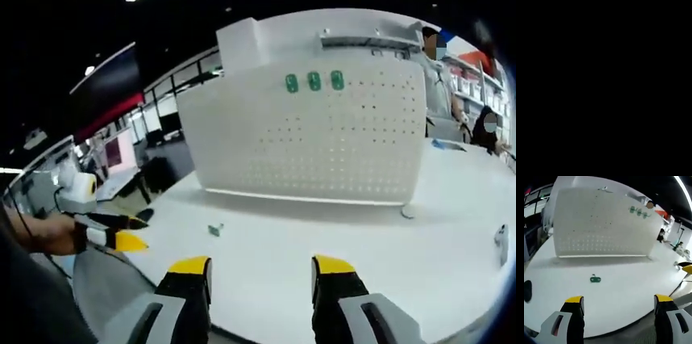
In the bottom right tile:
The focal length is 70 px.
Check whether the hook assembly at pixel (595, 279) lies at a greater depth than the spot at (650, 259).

no

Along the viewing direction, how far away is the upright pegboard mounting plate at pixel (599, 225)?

Around 344 millimetres.

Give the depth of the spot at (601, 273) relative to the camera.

I'd estimate 338 millimetres.

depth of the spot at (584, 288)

Around 257 millimetres.

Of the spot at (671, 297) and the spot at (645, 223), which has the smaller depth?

Should be the spot at (671, 297).

